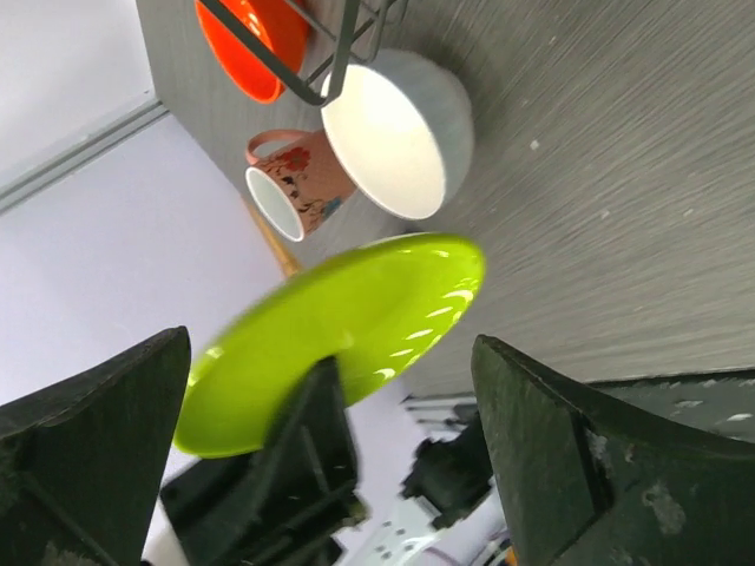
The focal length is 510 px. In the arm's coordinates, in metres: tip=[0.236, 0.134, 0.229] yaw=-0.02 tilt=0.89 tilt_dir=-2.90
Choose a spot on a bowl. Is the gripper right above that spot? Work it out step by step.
Bowl: pixel (399, 120)
Where the gripper would land: (718, 36)
Gap right in the image ≈ -0.114 m
Gap up in the image ≈ -0.093 m
Image right, in the arm's axes = (cos(yaw), sin(yaw)) = (cos(-0.02), sin(-0.02)) = (1.000, -0.020)
Image up, in the arm's axes = (-sin(yaw), cos(yaw)) = (0.020, 1.000)
Move = gap right * image right + gap up * image up = -0.114 * (1.000, -0.020) + (-0.093) * (0.020, 1.000) = (-0.116, -0.091) m
Goal = tip + move = (0.236, 0.134) + (-0.116, -0.091) = (0.120, 0.043) m
Length of the move = sqrt((-0.116)^2 + (-0.091)^2) = 0.147 m
Lined up (within 0.02 m)? 0.147 >= 0.02, so no
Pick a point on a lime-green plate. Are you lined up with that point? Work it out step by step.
Lime-green plate: pixel (367, 309)
Where the gripper would land: (718, 36)
Gap right in the image ≈ -0.020 m
Gap up in the image ≈ -0.061 m
Image right, in the arm's axes = (cos(yaw), sin(yaw)) = (cos(-0.02), sin(-0.02)) = (1.000, -0.020)
Image up, in the arm's axes = (-sin(yaw), cos(yaw)) = (0.020, 1.000)
Move = gap right * image right + gap up * image up = -0.020 * (1.000, -0.020) + (-0.061) * (0.020, 1.000) = (-0.021, -0.061) m
Goal = tip + move = (0.236, 0.134) + (-0.021, -0.061) = (0.215, 0.073) m
Length of the move = sqrt((-0.021)^2 + (-0.061)^2) = 0.065 m
Lined up (within 0.02 m)? 0.065 >= 0.02, so no
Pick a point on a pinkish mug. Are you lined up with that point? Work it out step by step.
Pinkish mug: pixel (302, 185)
Where the gripper would land: (718, 36)
Gap right in the image ≈ -0.190 m
Gap up in the image ≈ -0.209 m
Image right, in the arm's axes = (cos(yaw), sin(yaw)) = (cos(-0.02), sin(-0.02)) = (1.000, -0.020)
Image up, in the arm's axes = (-sin(yaw), cos(yaw)) = (0.020, 1.000)
Move = gap right * image right + gap up * image up = -0.190 * (1.000, -0.020) + (-0.209) * (0.020, 1.000) = (-0.194, -0.205) m
Goal = tip + move = (0.236, 0.134) + (-0.194, -0.205) = (0.042, -0.071) m
Length of the move = sqrt((-0.194)^2 + (-0.205)^2) = 0.282 m
Lined up (within 0.02 m)? 0.282 >= 0.02, so no
